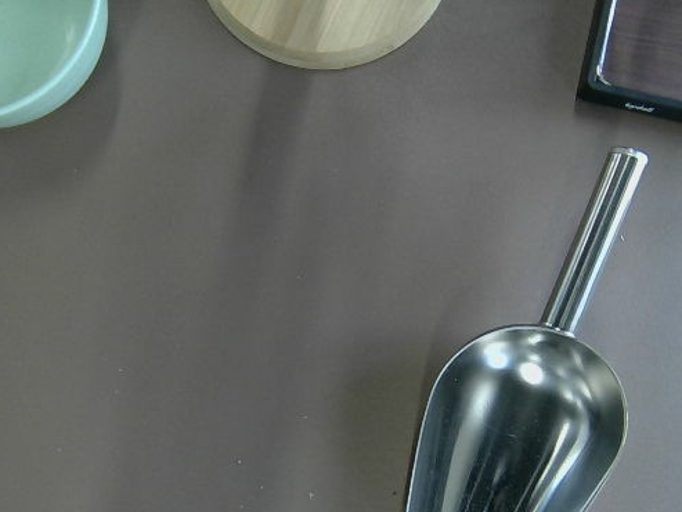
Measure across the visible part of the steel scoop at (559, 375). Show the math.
True span ≈ 7.8 cm
Edges: (481, 336), (626, 409)
Span in pixels = √((626 - 481)² + (409 - 336)²) = 162 px
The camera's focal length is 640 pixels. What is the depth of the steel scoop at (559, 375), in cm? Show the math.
Depth = focal length · true span / span in pixels = 640 · 7.8 / 162 = 30.8 cm
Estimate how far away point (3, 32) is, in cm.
35.4
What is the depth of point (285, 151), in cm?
36.4
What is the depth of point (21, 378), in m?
0.354
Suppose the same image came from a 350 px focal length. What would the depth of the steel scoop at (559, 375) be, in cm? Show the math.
Depth = focal length · true span / span in pixels = 350 · 7.8 / 162 = 16.9 cm
